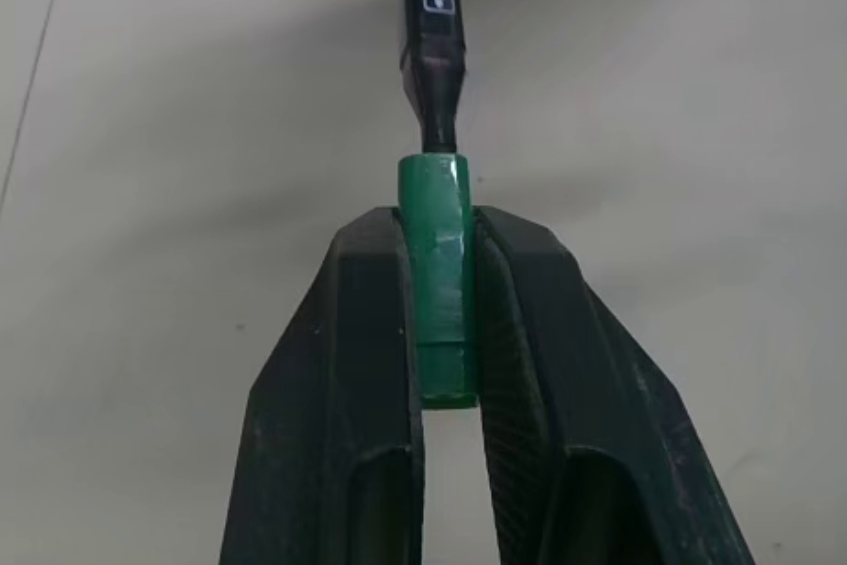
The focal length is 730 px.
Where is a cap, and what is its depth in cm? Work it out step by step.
Location: (435, 274)
Edge pixels: (431, 152), (449, 408)
Size in pixels = sqrt((449 - 431)^2 + (408 - 152)^2) = 257 px
Real size ≈ 3.3 cm
Depth = focal length * real size / size in pixels = 730 * 3.3 / 257 = 9.4 cm
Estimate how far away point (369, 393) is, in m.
0.063
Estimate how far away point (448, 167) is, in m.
0.097
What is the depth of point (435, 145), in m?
0.105
